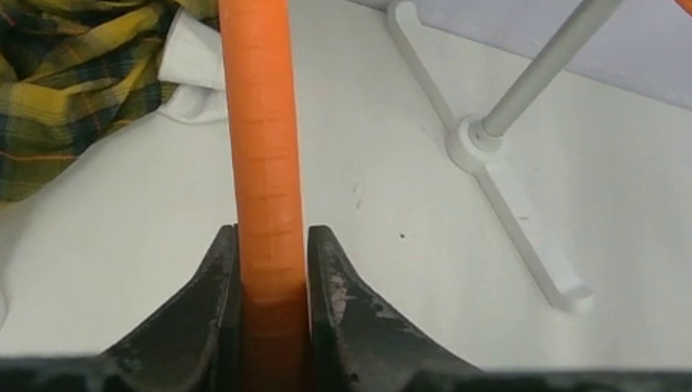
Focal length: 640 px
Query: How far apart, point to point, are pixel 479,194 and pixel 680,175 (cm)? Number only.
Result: 26.4
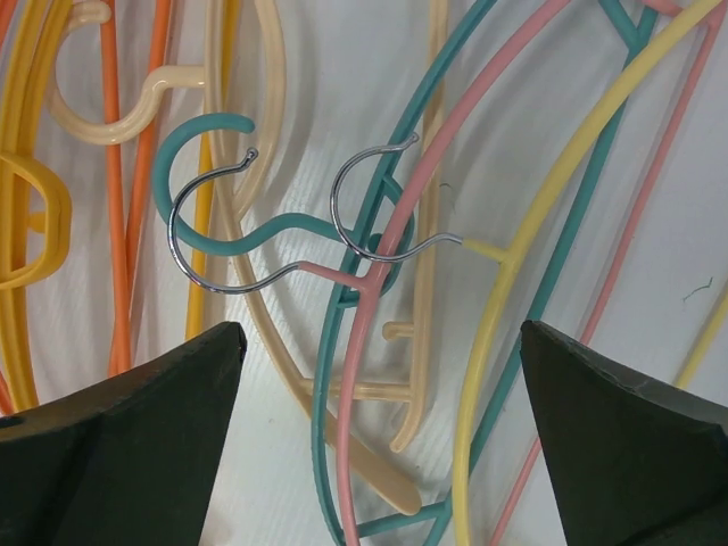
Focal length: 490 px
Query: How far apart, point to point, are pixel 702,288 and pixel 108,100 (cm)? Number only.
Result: 30.9
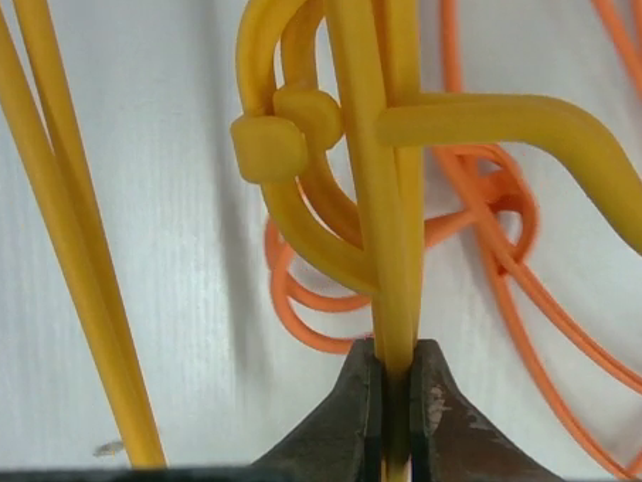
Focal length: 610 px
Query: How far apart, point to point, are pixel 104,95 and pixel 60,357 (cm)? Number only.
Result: 11.5
